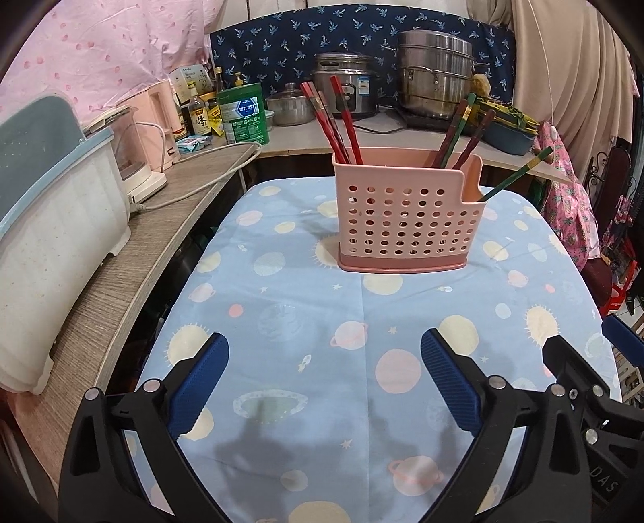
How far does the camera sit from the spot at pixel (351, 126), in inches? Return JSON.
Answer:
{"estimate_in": 8.7}
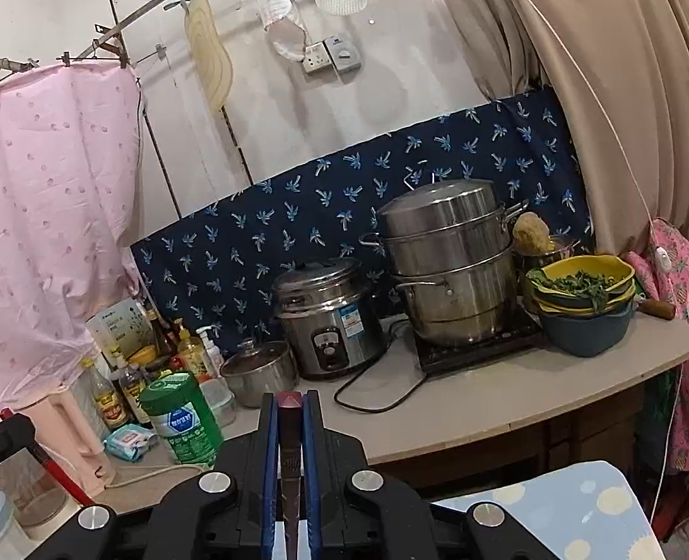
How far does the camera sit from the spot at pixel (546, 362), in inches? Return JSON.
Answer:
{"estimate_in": 27.7}
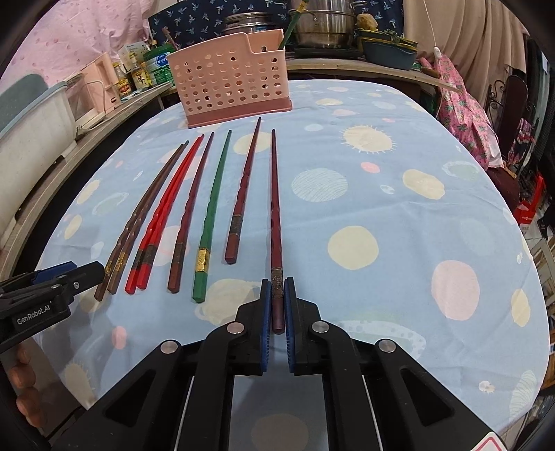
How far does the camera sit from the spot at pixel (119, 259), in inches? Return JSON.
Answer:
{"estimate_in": 6.1}
